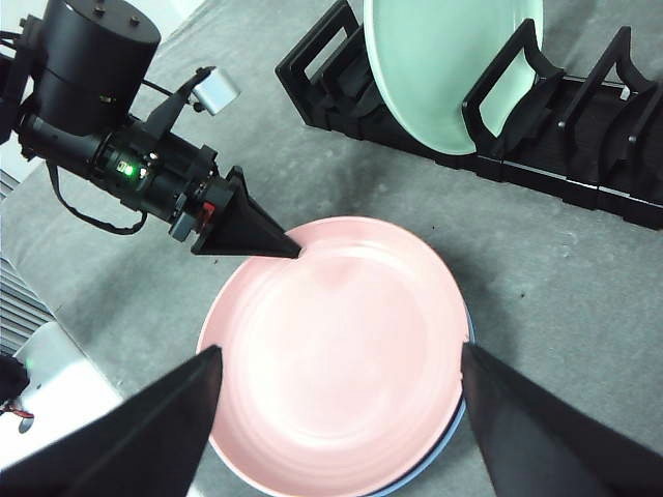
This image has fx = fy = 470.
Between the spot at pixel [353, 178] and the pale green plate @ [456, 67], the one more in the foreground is the pale green plate @ [456, 67].
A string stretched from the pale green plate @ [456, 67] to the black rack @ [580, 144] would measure 11.9 centimeters.
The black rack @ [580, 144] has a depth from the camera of 36.1 centimeters.
